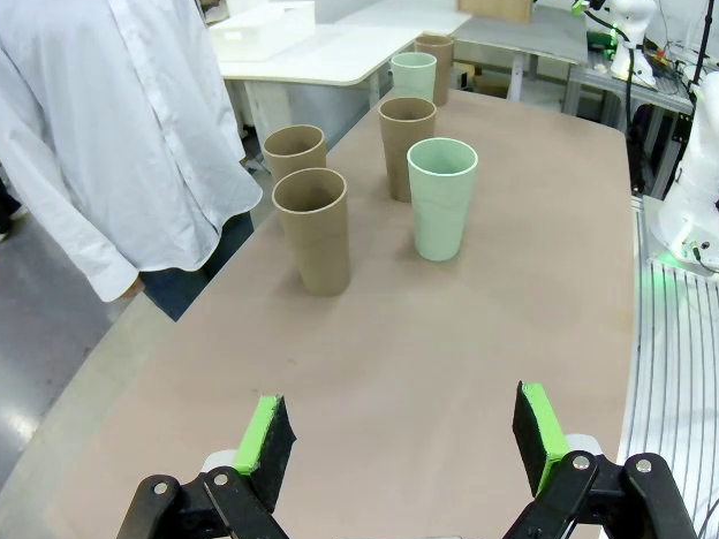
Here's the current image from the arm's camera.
If I drew a straight line from pixel (521, 55) to pixel (638, 237), how long would it be in inches? A rough figure will do.
=> 54
If I drew a straight line from pixel (357, 188) to pixel (145, 302), how long would it be in inches? A rough figure will do.
=> 57
If I drew a straight line from pixel (479, 207) to pixel (224, 356), how long would it be in inches? A rough figure will do.
=> 18
What distance separates pixel (638, 237) from the camera in inches? A rough figure will do.
=> 31
camera to pixel (357, 188) distance pls
Answer in inches. A rough figure will do.
=> 29
